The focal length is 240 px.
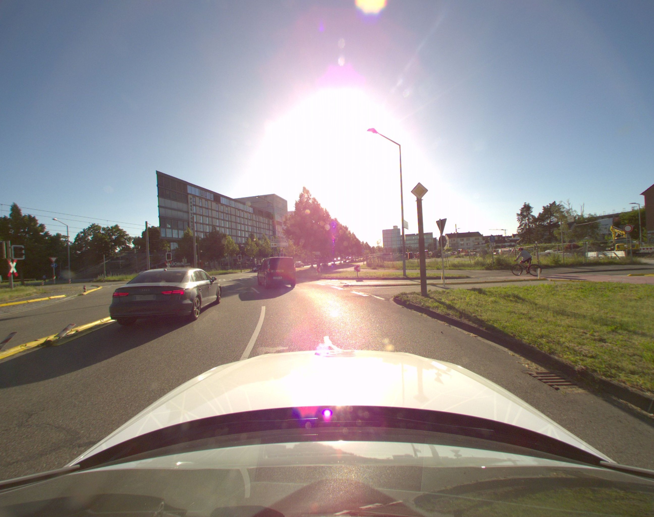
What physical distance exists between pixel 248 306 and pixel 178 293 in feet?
9.29

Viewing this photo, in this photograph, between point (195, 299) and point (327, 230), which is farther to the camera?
point (327, 230)

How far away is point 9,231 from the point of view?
37.2 m

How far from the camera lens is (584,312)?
5.14 metres

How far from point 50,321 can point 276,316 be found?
649cm

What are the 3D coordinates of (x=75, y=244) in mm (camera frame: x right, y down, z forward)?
(-79276, -3909, 75839)

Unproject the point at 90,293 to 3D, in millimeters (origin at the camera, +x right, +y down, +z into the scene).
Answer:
(-14543, 2169, 14795)

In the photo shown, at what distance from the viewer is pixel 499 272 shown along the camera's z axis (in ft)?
59.4

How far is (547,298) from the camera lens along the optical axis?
672 cm

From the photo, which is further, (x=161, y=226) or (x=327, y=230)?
(x=161, y=226)

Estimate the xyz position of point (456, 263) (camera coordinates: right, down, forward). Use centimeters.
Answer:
(1211, 58, 2370)

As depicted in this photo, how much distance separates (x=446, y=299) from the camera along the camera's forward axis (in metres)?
7.68

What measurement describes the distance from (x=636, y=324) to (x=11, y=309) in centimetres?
1766

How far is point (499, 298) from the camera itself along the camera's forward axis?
22.9 feet

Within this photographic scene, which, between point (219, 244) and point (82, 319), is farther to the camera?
point (219, 244)

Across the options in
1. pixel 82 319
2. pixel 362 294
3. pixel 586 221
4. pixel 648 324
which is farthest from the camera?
pixel 586 221

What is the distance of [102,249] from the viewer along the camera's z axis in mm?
78465

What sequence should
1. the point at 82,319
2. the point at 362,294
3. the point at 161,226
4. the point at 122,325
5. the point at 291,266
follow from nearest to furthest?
the point at 122,325 → the point at 82,319 → the point at 362,294 → the point at 291,266 → the point at 161,226

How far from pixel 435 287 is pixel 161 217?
80454 millimetres

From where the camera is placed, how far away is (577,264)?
1832 centimetres

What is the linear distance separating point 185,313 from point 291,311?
269 cm

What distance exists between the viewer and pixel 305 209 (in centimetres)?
4283

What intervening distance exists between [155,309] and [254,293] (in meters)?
6.73
